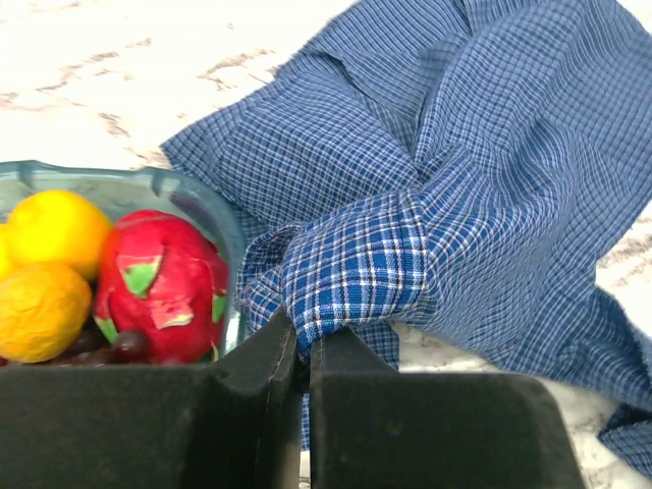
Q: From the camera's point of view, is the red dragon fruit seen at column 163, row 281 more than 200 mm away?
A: yes
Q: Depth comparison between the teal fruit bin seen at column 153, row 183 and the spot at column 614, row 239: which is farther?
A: the spot at column 614, row 239
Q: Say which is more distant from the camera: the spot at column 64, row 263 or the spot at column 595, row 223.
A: the spot at column 595, row 223
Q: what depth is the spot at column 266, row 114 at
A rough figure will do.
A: 297 mm
